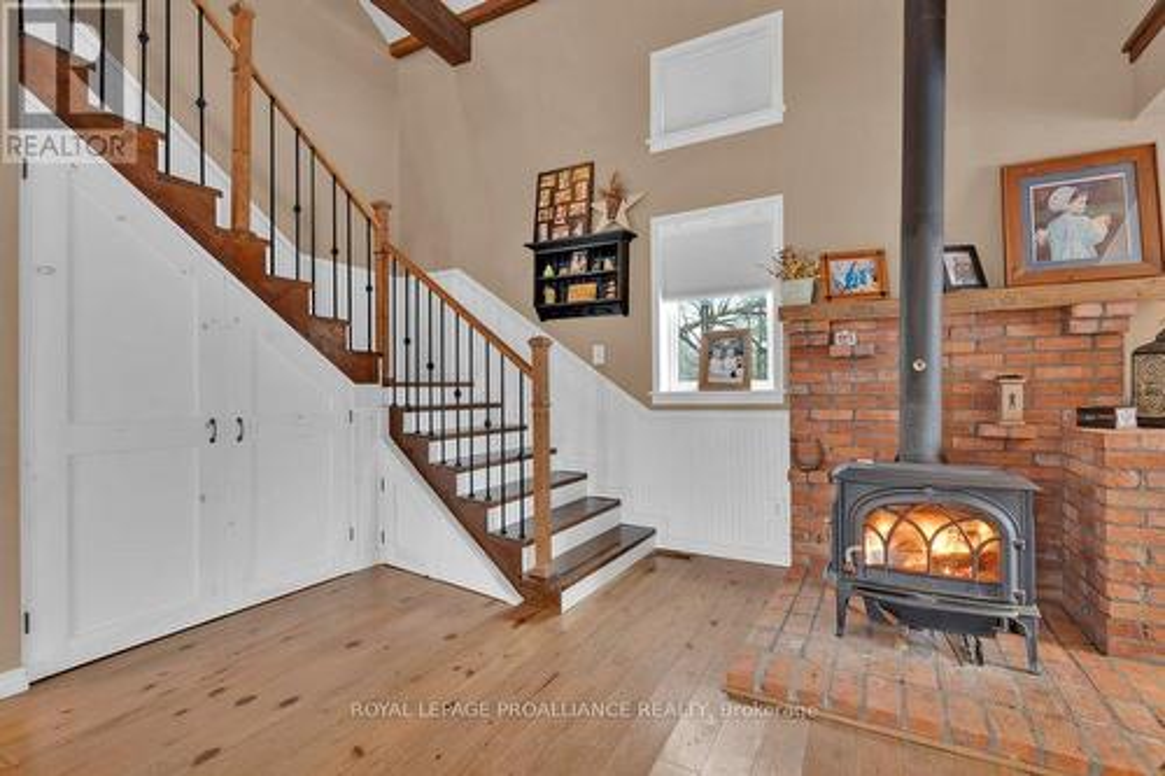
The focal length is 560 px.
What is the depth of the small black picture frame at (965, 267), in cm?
272.3
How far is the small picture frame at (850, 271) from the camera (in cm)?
295.9
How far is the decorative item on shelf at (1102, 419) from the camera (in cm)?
222.3
